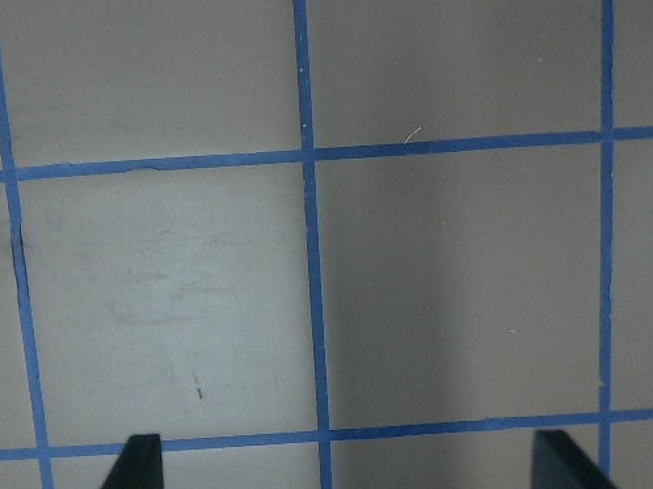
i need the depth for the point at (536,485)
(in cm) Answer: 14.8 centimeters
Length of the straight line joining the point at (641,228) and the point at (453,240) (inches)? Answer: 6.1 inches
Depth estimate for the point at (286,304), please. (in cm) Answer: 50.3 centimeters
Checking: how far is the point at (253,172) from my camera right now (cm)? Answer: 48.4 centimeters
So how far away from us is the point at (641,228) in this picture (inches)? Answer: 20.0 inches
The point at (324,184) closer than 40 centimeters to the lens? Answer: No
